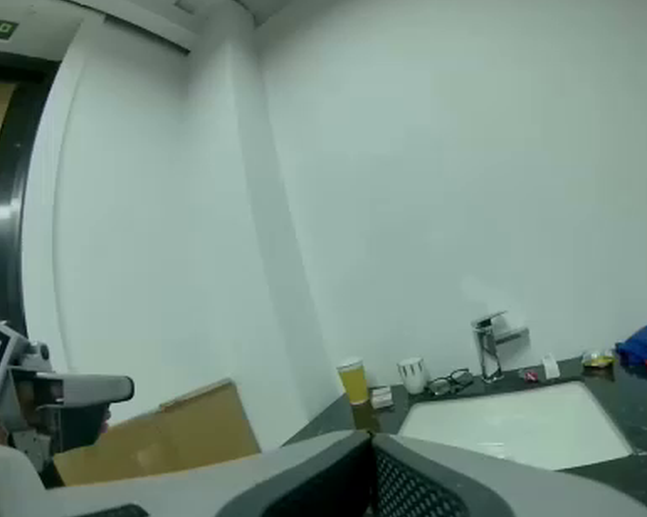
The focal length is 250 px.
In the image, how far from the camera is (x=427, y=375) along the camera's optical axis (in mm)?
678

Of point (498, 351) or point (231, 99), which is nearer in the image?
point (498, 351)

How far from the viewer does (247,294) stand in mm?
831

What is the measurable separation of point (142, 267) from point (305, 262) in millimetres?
596

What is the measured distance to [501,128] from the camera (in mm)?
612

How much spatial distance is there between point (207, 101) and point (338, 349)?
1172 mm

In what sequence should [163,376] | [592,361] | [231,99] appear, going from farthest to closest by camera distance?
1. [231,99]
2. [163,376]
3. [592,361]

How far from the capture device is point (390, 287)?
772 millimetres

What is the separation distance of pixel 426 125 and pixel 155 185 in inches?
39.88

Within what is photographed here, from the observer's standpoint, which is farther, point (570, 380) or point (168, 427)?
point (168, 427)

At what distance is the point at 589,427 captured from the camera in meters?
0.224

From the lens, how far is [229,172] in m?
0.915

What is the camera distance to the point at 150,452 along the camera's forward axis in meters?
0.596

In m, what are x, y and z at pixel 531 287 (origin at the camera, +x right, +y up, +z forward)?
(0.552, -0.057, 0.538)

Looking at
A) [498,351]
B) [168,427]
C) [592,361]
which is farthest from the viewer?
[168,427]

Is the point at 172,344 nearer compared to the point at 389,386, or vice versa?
the point at 389,386

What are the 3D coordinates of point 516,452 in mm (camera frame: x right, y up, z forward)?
(320, -319, 268)

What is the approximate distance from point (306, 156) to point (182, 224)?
559 mm

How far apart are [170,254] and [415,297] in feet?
3.031

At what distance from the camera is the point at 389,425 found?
491 millimetres

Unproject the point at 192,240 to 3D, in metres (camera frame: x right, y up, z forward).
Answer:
(-0.528, 0.083, 1.012)

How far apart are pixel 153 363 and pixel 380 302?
81.8 centimetres

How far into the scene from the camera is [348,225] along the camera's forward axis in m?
0.869
